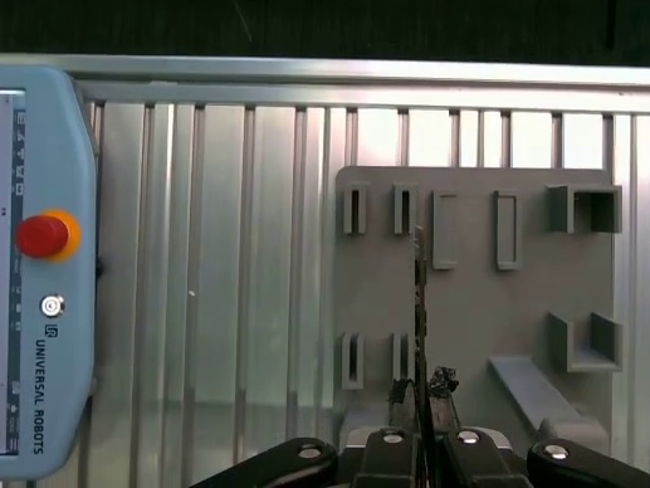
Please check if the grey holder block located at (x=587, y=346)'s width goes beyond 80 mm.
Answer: Nope
